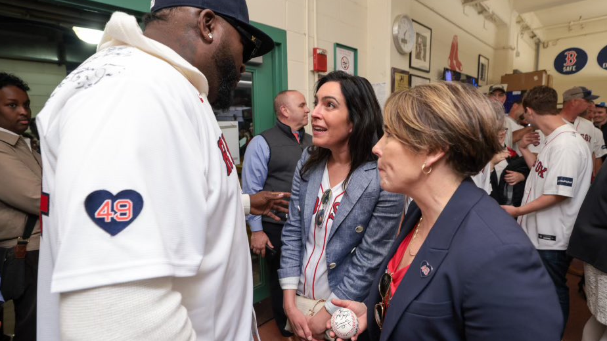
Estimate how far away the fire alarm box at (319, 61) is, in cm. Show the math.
Opposite edges: (320, 47), (319, 72)
Actual span ≈ 21.5 cm
Apparent span = sqrt((320 - 319)^2 + (72 - 47)^2) = 25 px
Focal length ≈ 320 px
Distance = focal length * actual span / apparent span = 320 * 21.5 / 25 = 275.2 cm
